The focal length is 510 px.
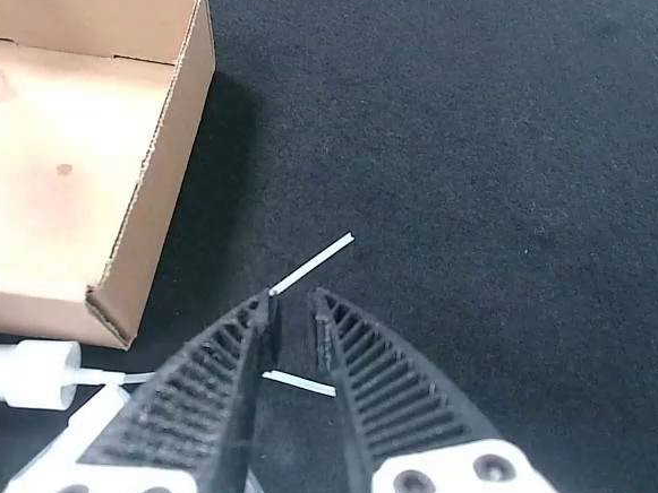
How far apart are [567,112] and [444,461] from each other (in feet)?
0.761

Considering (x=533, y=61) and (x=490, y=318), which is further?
(x=533, y=61)

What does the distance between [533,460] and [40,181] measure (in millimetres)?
223

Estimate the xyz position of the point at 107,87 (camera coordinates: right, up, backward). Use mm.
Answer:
(-106, 76, -246)

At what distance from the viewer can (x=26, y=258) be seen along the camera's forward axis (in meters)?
0.202

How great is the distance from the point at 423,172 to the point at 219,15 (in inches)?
5.60

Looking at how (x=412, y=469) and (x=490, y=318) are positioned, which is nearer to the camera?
(x=412, y=469)

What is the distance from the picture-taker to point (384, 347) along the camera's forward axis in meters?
0.112

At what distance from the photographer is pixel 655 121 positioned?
10.37 inches

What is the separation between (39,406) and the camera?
0.170 m

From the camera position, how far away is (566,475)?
180mm

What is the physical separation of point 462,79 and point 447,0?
0.062 metres

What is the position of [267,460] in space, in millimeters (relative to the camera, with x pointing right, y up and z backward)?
(-21, -72, -175)

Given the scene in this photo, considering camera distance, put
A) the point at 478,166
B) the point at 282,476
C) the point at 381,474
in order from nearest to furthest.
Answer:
the point at 381,474 < the point at 282,476 < the point at 478,166

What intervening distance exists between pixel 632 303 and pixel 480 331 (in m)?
0.067

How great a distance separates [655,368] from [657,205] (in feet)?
0.264

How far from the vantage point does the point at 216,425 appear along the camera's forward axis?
8.9 cm

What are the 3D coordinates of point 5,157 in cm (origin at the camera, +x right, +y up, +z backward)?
(-14.0, 3.9, -22.3)

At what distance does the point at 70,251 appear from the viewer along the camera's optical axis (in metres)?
0.205

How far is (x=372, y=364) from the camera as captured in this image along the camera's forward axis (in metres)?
0.107

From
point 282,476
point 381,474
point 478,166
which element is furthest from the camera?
point 478,166

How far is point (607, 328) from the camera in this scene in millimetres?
208

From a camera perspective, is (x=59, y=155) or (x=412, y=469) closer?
(x=412, y=469)
